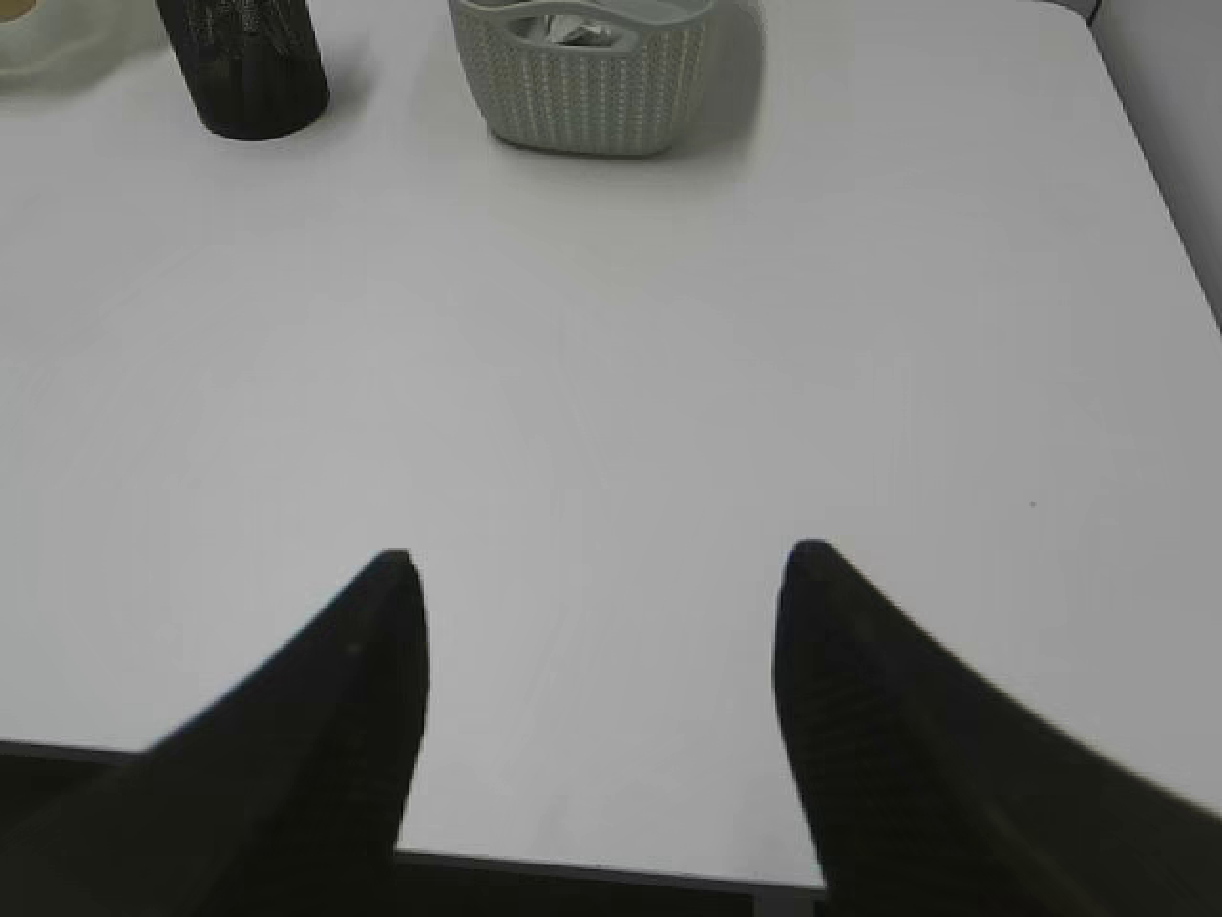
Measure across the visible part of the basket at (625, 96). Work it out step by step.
Actual size ≈ 12.8 cm
Opposite edges: (468, 78), (705, 78)
Apparent size = 705 − 468 = 237 px
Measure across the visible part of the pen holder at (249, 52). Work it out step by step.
Actual size ≈ 7.3 cm
Opposite edges: (187, 76), (316, 42)
Apparent size = √((316 − 187)² + (76 − 42)²) = 133 px
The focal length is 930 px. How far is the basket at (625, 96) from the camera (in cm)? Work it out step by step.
Distance = focal length × actual size / apparent size = 930 × 12.8 / 237 = 50.2 cm
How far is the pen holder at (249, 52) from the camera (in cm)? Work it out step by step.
Distance = focal length × actual size / apparent size = 930 × 7.3 / 133 = 51.0 cm
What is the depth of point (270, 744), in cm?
7.7
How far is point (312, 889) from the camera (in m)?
0.078
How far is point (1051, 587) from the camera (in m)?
0.363
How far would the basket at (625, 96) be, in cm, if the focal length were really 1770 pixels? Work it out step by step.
Distance = focal length × actual size / apparent size = 1770 × 12.8 / 237 = 95.6 cm
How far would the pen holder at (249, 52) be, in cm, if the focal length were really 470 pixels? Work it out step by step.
Distance = focal length × actual size / apparent size = 470 × 7.3 / 133 = 25.8 cm
